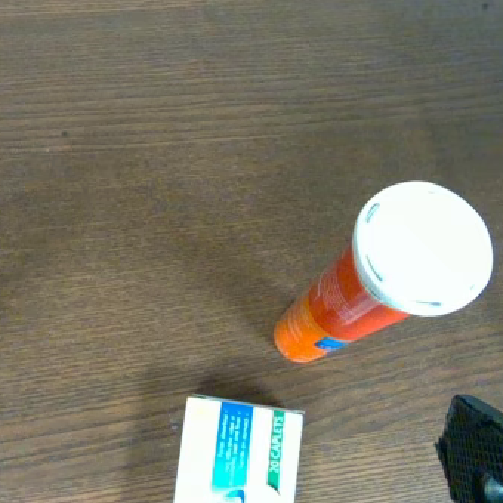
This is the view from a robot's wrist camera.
right shift needed to reach the white cap at (423,253)?
A) No
B) Yes
-> B
Say the move that gets the fingers lined up with the box at (238,459).
A) right: 1 centimeter; down: 9 centimeters
B) right: 1 centimeter; up: 9 centimeters
-> A
How far to go forward till I'm level with the white cap at (423,253)?
A) 7 centimeters
B) 3 centimeters
C) 2 centimeters
D) 5 centimeters
-> B
how far in front of the tool tip is the box at (238,459), along the approach
A) 7 centimeters
B) 3 centimeters
C) 4 centimeters
D) 12 centimeters
-> A
For alignment with the white cap at (423,253), how much vertical motion in the tool frame does the gripper need?
A) down: 2 centimeters
B) up: 2 centimeters
-> B
